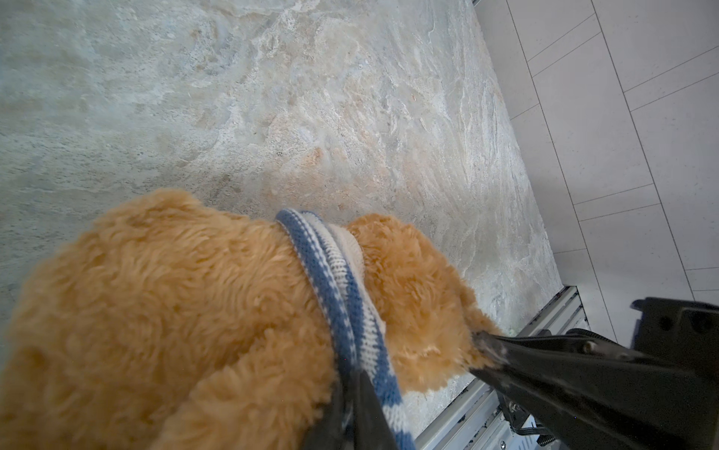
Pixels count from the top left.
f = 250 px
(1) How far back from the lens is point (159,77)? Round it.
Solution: Around 21 cm
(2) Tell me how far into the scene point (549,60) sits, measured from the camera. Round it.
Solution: Around 56 cm
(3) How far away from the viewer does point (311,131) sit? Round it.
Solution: Around 29 cm
